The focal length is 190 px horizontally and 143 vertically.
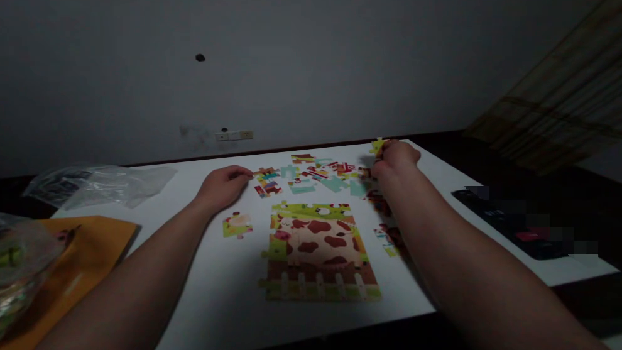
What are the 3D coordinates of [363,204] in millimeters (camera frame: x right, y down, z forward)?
(101, 76, 421)

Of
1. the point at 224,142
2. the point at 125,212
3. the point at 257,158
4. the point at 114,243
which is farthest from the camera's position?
the point at 224,142

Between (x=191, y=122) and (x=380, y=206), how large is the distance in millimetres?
1259

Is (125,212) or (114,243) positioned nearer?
(114,243)

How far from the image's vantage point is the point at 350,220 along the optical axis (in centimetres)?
38.6

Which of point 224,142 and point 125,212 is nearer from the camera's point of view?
point 125,212

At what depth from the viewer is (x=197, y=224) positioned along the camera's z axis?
302 millimetres

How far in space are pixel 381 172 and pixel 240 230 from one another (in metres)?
0.287

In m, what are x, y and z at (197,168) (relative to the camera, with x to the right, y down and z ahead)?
(-0.311, -0.023, 0.491)

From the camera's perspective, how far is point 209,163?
50.9 centimetres

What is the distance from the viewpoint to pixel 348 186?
457 millimetres

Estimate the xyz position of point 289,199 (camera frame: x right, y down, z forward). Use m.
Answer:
(-0.046, 0.066, 0.410)

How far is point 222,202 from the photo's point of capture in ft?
1.132

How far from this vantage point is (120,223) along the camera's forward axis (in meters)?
0.302

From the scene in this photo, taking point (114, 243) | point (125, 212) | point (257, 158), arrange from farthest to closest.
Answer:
point (257, 158) > point (125, 212) > point (114, 243)

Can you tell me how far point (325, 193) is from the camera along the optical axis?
435 millimetres

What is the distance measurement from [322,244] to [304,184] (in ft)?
0.536

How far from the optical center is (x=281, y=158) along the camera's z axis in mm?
515

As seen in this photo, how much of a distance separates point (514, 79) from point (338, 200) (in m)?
2.142

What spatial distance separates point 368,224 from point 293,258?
0.153 metres

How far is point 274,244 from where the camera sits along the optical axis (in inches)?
13.11

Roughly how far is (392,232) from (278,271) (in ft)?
0.689
